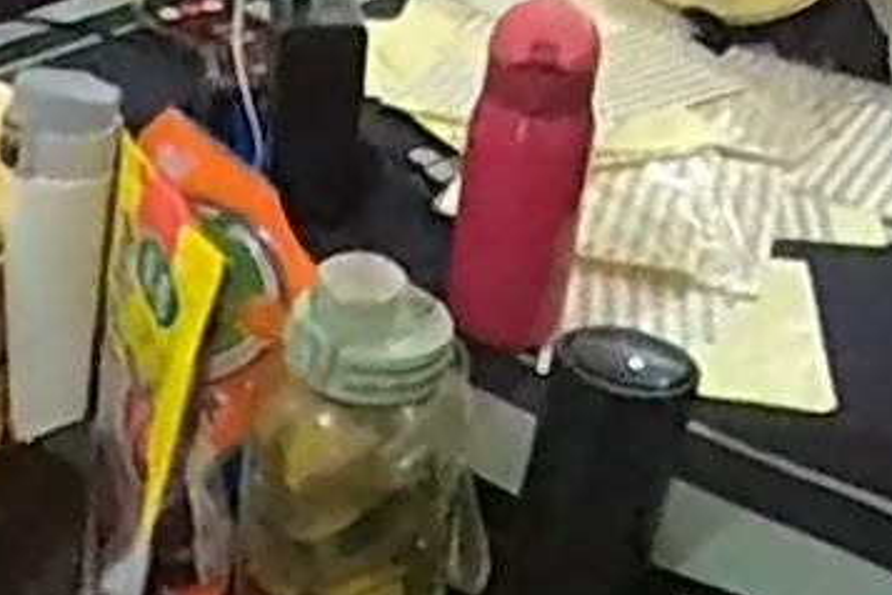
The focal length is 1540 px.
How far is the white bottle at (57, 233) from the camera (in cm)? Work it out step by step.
Opposite edges: (59, 67), (59, 430)
Actual size ≈ 20.6 cm
Size in the image = 430 - 67 = 363 px
Distance from the camera = focal length * actual size / size in the image = 1540 * 20.6 / 363 = 87.4 cm
